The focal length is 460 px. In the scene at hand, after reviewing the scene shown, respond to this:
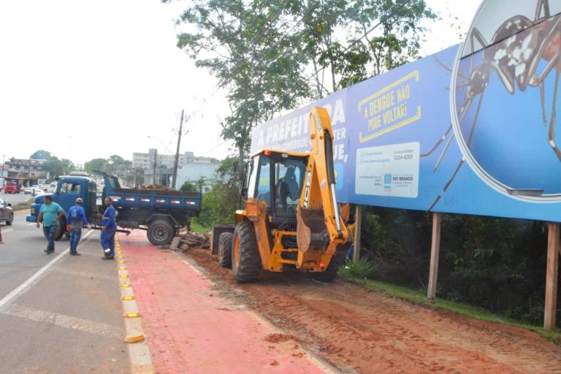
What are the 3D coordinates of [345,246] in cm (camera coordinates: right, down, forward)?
(118, 108, 833)

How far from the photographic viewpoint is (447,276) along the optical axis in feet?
34.7

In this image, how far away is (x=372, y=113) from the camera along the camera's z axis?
37.0ft

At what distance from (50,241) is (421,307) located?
34.6 feet

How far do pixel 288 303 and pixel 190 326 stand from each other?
6.84 ft

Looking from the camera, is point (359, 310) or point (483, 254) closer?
point (359, 310)

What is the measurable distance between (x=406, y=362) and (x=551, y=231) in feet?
9.84

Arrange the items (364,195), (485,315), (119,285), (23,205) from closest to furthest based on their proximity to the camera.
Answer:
(485,315) < (119,285) < (364,195) < (23,205)

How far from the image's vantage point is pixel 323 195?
26.4 feet

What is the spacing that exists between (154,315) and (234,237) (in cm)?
392

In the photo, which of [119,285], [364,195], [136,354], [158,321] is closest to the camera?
[136,354]

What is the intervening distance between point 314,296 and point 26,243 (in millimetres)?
11650

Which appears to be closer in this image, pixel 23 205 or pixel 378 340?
pixel 378 340

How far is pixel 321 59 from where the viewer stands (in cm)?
1781

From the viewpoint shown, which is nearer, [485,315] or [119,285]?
[485,315]

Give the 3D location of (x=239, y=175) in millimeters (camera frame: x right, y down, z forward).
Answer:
(-2464, -676, 27297)

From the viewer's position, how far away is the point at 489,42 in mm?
7609

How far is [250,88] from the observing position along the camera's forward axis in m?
25.1

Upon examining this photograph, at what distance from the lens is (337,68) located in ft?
58.5

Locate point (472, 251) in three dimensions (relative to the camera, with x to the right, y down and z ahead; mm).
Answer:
(4204, 1417, 10023)

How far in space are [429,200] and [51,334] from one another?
675 centimetres

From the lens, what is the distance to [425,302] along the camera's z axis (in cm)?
823

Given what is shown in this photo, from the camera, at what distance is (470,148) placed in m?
7.89
